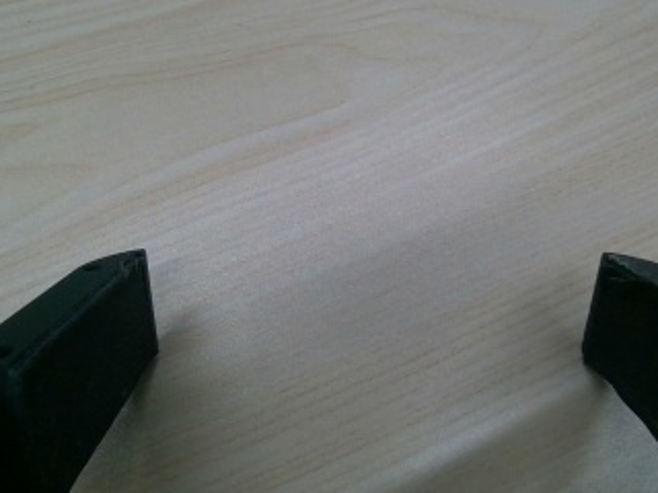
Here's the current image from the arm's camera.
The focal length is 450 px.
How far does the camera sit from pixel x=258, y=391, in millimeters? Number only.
100

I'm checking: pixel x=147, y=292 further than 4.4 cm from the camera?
Yep.

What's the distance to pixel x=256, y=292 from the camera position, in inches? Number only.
4.3

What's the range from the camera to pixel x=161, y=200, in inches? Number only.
4.7

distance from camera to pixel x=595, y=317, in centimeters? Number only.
8.6

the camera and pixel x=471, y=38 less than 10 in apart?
Yep.

